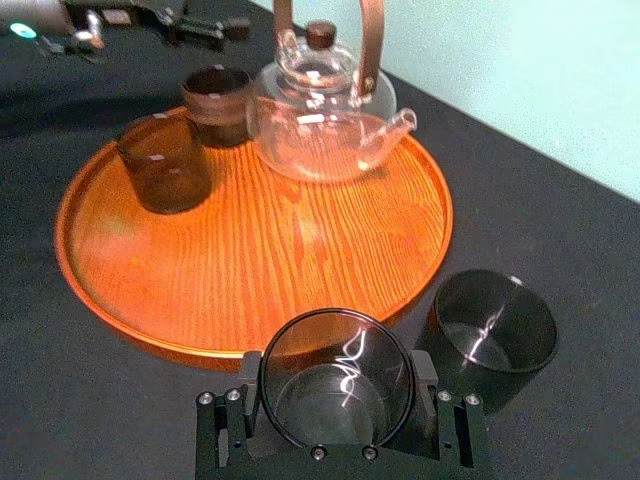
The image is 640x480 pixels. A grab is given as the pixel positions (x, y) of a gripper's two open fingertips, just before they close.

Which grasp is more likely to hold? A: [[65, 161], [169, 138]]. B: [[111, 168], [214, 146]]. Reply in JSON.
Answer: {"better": "B", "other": "finger_hits_object"}

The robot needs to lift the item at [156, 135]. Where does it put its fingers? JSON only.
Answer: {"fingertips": [[114, 176], [216, 153]]}

